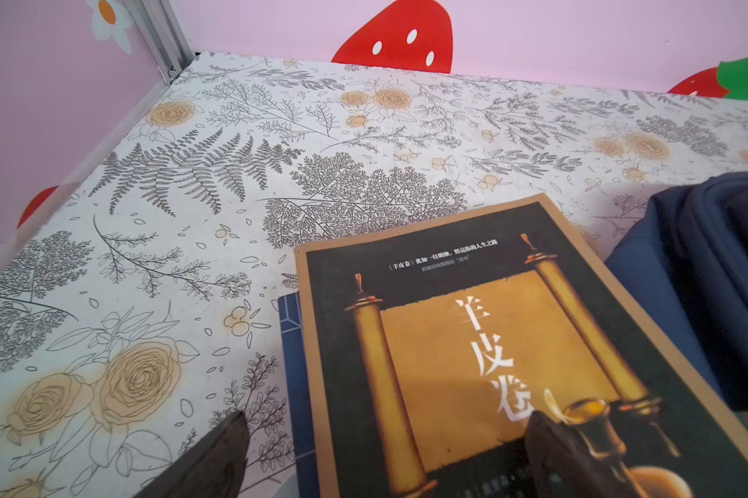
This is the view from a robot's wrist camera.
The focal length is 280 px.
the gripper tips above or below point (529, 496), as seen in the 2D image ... above
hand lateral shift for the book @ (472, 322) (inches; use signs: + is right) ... 1.5
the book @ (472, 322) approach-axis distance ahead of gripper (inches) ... 1.5
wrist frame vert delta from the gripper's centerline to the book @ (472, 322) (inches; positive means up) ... 0.4
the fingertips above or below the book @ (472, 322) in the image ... below
